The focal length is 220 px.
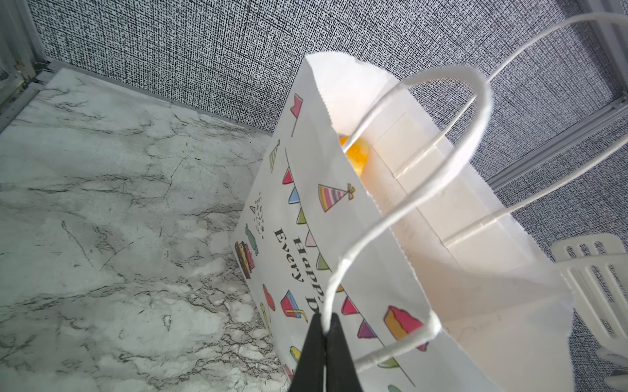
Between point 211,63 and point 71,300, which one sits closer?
point 71,300

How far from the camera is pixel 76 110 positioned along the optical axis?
0.303m

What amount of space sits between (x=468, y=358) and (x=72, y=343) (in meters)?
0.314

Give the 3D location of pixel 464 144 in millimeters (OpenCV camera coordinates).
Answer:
(44, -16, 67)

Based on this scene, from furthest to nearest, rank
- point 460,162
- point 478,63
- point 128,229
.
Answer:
point 478,63, point 128,229, point 460,162

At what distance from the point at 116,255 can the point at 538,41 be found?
2.541 feet

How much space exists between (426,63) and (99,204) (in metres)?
0.569

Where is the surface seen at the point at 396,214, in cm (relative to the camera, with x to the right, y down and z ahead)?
(2.5, 0.5, 7.2)

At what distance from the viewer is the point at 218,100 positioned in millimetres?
434

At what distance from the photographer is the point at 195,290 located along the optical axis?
0.267m

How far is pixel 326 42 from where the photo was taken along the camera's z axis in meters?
0.386

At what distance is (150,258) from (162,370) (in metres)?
0.113

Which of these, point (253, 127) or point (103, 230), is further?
point (253, 127)

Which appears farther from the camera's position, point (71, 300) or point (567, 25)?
point (567, 25)

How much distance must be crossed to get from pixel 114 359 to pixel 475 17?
26.33 inches

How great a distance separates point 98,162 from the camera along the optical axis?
0.935ft

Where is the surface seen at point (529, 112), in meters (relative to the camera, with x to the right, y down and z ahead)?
(0.544, -0.215, 0.572)

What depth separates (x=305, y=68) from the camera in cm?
12.4

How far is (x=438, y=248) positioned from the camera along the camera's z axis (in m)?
0.196

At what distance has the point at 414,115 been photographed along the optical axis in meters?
0.181

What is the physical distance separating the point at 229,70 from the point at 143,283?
0.345 metres

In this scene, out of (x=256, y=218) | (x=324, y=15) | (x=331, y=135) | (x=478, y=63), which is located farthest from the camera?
(x=478, y=63)

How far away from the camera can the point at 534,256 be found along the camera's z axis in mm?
156
